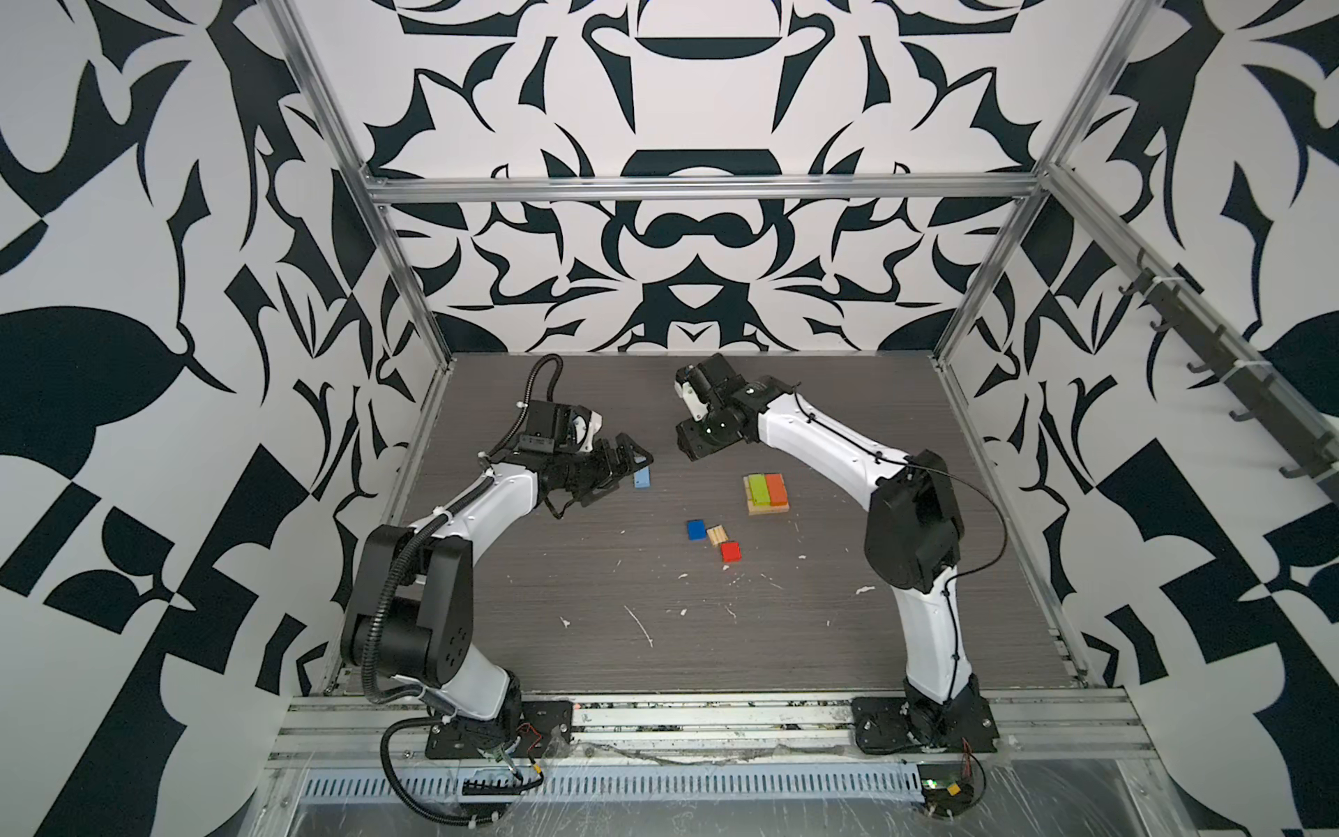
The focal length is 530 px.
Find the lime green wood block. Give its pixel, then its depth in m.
(757, 482), 0.992 m
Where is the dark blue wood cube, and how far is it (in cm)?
(697, 530), 94.3 cm
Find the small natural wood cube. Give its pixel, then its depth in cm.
(717, 534), 93.5 cm
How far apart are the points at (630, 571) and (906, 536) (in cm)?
50.6
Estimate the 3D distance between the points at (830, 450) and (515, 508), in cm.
37.0
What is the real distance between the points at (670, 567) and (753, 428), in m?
0.358
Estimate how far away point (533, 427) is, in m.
0.734
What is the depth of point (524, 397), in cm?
74.2
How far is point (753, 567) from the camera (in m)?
0.914
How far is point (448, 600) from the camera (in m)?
0.459
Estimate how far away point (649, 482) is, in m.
1.008
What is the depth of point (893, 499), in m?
0.523
